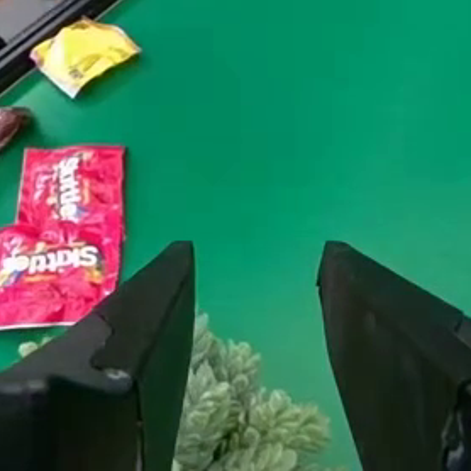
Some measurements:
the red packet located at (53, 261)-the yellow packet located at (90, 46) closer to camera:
red packet
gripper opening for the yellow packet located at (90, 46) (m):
0.07
